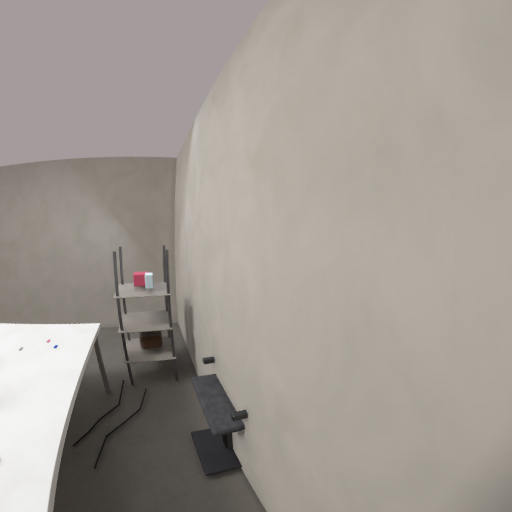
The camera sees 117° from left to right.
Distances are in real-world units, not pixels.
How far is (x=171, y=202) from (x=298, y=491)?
3681mm

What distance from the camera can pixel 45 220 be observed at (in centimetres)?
278.8

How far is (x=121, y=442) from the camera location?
132.6 centimetres

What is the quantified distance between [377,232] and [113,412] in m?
2.352

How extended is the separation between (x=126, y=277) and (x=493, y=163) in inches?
155.77

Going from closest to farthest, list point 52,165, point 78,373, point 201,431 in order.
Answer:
1. point 78,373
2. point 201,431
3. point 52,165

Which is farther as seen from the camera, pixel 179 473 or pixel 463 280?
pixel 179 473

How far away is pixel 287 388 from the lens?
731 mm

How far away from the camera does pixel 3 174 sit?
91.88 inches

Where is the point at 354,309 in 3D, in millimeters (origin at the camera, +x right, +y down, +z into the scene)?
(201, 109, 480)

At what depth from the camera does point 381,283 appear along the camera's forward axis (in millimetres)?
416

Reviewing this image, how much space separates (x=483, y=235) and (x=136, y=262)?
3.850 m

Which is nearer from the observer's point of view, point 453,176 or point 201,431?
point 453,176

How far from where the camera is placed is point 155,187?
345.2 cm

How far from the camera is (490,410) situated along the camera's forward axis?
0.195 metres

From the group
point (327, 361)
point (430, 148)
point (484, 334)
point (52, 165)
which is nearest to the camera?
point (484, 334)

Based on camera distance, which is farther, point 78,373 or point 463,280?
point 78,373

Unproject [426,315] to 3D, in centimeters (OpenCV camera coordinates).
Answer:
(26.9, 9.4, 32.6)

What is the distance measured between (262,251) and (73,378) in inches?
51.20

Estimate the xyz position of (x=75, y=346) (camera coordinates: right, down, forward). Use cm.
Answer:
(-130.4, 65.4, 140.9)

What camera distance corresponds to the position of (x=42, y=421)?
666 millimetres

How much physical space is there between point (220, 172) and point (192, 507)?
1.971 m

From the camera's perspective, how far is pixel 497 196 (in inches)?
8.36
